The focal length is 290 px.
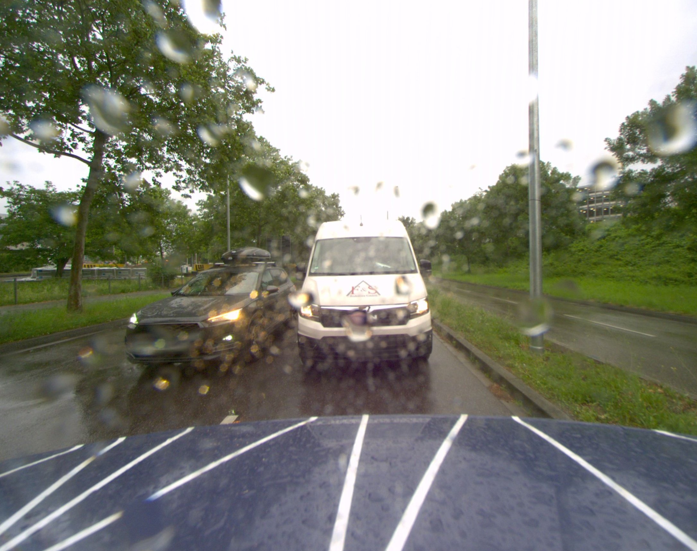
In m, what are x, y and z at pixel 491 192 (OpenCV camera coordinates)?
(11.83, -6.81, 23.18)

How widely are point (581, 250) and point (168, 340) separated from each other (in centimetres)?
3430

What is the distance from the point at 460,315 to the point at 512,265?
34.3 m

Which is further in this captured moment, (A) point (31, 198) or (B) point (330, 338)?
(A) point (31, 198)

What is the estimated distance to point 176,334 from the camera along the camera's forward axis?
4.15 metres

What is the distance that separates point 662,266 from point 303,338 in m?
24.5

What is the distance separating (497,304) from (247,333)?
37.0 ft

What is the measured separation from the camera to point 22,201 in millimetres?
24177

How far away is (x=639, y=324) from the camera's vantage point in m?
9.88

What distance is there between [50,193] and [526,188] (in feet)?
121

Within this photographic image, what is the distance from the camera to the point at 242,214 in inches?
901

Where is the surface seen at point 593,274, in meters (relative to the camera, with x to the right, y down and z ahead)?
(18.02, -0.09, 20.31)

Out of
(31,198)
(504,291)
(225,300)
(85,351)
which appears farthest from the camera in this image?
(31,198)

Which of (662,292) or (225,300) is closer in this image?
(225,300)

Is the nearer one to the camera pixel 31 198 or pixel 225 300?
pixel 225 300

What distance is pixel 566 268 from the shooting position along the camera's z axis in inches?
981

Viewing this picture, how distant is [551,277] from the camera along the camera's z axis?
2395 cm

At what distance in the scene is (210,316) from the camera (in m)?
4.61

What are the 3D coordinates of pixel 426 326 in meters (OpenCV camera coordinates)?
(1.09, 0.71, 3.99)

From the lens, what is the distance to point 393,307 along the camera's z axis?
12.7ft

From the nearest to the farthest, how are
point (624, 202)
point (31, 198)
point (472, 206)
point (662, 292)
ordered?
point (624, 202) → point (662, 292) → point (31, 198) → point (472, 206)

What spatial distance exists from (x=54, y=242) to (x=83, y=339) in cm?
2734

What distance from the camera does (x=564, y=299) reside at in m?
13.7
